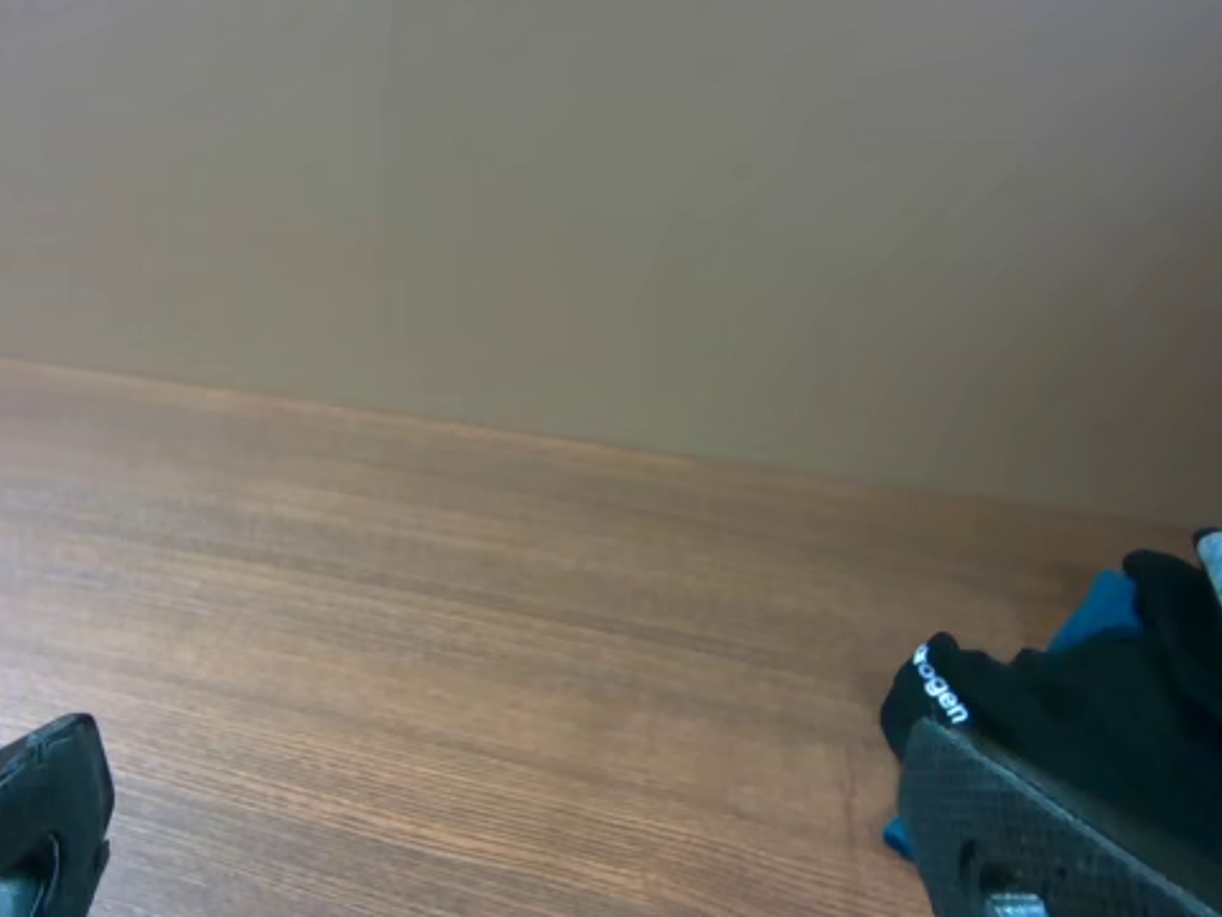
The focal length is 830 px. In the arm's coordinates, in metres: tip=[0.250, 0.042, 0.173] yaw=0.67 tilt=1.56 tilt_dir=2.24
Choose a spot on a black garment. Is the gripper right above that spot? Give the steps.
Black garment: at (1083, 709)
Going straight down, the gripper lands: below the picture
Offset right in the picture ≈ 0.258 m
Offset up in the picture ≈ 0.208 m
Picture right, in the arm's axes = (cos(yaw), sin(yaw)) = (cos(0.67), sin(0.67)) = (0.784, 0.621)
Picture up, in the arm's axes = (-sin(yaw), cos(yaw)) = (-0.621, 0.784)
Move = offset right * picture right + offset up * picture up = 0.258 * (0.784, 0.621) + 0.208 * (-0.621, 0.784) = (0.073, 0.323) m
New position = tip + move = (0.250, 0.042) + (0.073, 0.323) = (0.323, 0.365) m
Length of the move = sqrt(0.073^2 + 0.323^2) = 0.331 m
Lined up (within 0.02 m)? 0.331 >= 0.02, so no
